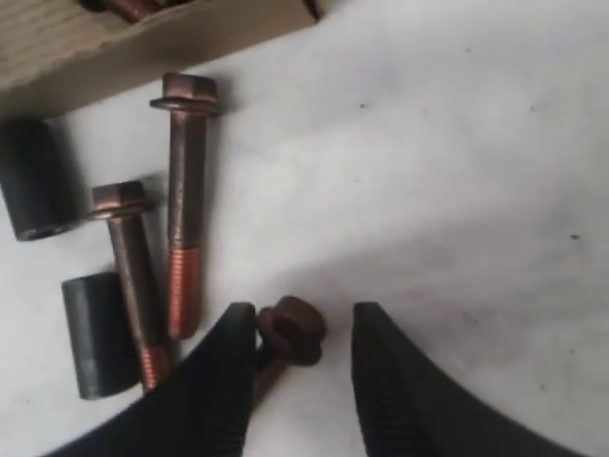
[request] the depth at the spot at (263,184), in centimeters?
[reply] It's 13.8 centimeters away.
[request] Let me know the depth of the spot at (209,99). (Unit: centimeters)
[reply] Maybe 13.1 centimeters.
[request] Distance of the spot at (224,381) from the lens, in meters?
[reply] Somewhere near 0.081 meters.
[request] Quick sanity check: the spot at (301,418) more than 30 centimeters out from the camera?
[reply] No.
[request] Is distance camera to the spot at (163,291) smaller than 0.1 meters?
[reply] No.
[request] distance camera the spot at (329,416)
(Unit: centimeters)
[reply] Looks like 13.3 centimeters.
